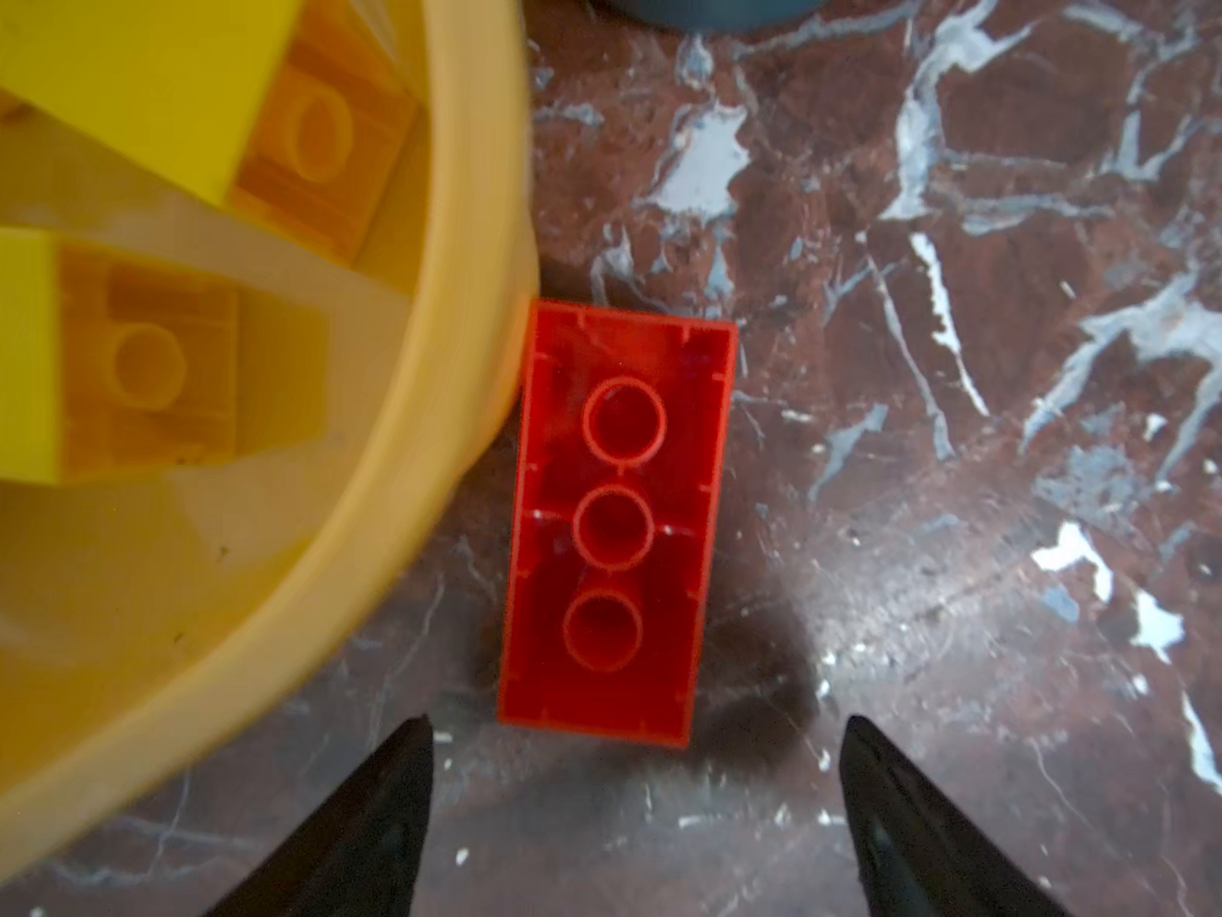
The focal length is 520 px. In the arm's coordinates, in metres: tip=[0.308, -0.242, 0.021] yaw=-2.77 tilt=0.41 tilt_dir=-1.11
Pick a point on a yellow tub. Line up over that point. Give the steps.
Yellow tub: at (116, 616)
Where the gripper would land: (633, 713)
Offset right in the image ≈ -0.103 m
Offset up in the image ≈ 0.020 m
Image right, in the arm's axes = (cos(yaw), sin(yaw)) = (cos(-2.77), sin(-2.77)) = (-0.932, -0.363)
Image up, in the arm's axes = (-sin(yaw), cos(yaw)) = (0.363, -0.932)
Move = offset right · image right + offset up · image up = -0.103 · (-0.932, -0.363) + 0.020 · (0.363, -0.932) = (0.103, 0.019) m
Goal = tip + move = (0.308, -0.242) + (0.103, 0.019) = (0.411, -0.223) m
Length of the move = √(0.103² + 0.019²) = 0.105 m
Lined up before the move (within 0.02 m)? 0.105 ≥ 0.02, so no
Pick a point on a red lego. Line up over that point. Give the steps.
Red lego: at (625, 412)
Where the gripper would land: (633, 713)
Offset right in the image ≈ -0.001 m
Offset up in the image ≈ 0.057 m
Image right, in the arm's axes = (cos(yaw), sin(yaw)) = (cos(-2.77), sin(-2.77)) = (-0.932, -0.363)
Image up, in the arm's axes = (-sin(yaw), cos(yaw)) = (0.363, -0.932)
Move = offset right · image right + offset up · image up = -0.001 · (-0.932, -0.363) + 0.057 · (0.363, -0.932) = (0.022, -0.053) m
Goal = tip + move = (0.308, -0.242) + (0.022, -0.053) = (0.330, -0.295) m
Length of the move = √(0.022² + (-0.053)²) = 0.057 m
Lined up before the move (within 0.02 m)? 0.057 ≥ 0.02, so no
